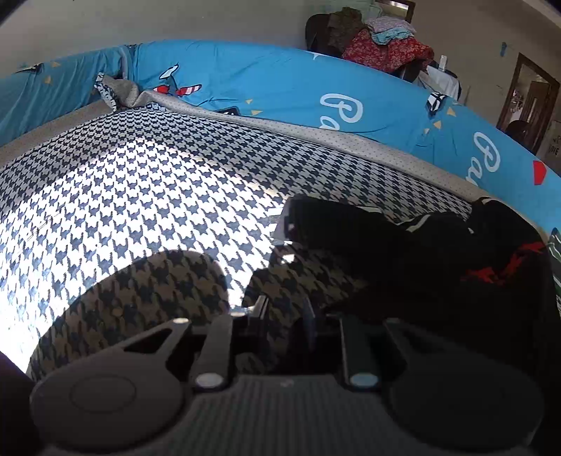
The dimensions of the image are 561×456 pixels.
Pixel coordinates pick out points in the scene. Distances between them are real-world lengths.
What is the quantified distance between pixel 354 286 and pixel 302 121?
33.8 cm

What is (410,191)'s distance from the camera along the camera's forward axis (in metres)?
0.376

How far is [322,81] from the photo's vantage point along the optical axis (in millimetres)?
424

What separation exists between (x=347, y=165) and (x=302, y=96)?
16.8 cm

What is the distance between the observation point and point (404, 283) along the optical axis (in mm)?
197

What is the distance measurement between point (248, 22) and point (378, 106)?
2.867ft

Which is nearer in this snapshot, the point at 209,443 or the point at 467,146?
the point at 209,443

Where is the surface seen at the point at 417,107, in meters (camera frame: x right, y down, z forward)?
(0.247, -0.255, 0.401)

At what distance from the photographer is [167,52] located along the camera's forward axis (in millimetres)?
449

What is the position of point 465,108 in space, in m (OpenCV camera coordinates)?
(0.372, -0.277, 0.394)

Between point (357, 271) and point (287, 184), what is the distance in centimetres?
14.8

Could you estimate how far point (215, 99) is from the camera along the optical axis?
0.457 m

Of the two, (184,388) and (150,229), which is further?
(150,229)

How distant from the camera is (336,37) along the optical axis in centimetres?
101.0

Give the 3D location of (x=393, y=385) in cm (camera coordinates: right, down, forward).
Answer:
(2.7, 3.7, 5.6)

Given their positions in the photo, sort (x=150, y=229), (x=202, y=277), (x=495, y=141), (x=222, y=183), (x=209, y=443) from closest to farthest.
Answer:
(x=209, y=443)
(x=202, y=277)
(x=150, y=229)
(x=222, y=183)
(x=495, y=141)

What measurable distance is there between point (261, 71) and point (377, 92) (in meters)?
0.227

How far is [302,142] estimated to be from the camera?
440mm

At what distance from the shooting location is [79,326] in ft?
0.444

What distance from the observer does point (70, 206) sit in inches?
8.48

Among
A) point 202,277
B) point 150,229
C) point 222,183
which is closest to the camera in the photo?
point 202,277

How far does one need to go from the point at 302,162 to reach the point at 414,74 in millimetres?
1165

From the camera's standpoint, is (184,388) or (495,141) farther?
(495,141)
